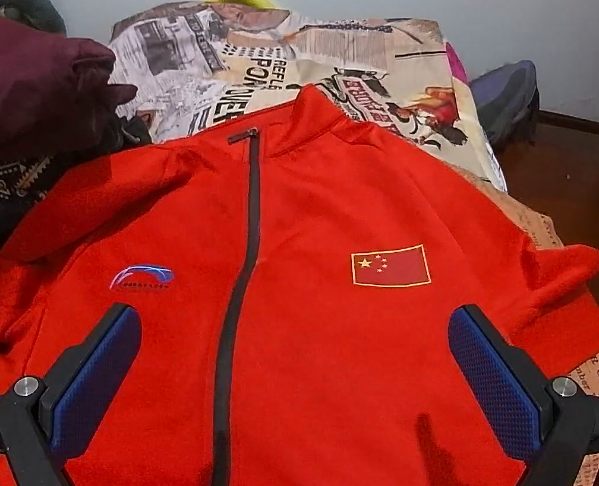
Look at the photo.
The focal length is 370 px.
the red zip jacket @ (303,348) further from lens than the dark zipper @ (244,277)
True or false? False.
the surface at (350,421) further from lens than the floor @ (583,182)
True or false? False.
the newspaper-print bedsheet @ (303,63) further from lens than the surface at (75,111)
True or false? True.
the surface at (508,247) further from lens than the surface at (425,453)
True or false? True.
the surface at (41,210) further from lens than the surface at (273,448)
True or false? True.
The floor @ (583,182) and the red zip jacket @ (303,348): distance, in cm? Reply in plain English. Just about 159.4 cm.
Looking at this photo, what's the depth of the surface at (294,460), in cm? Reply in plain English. It's 16.3 cm away.
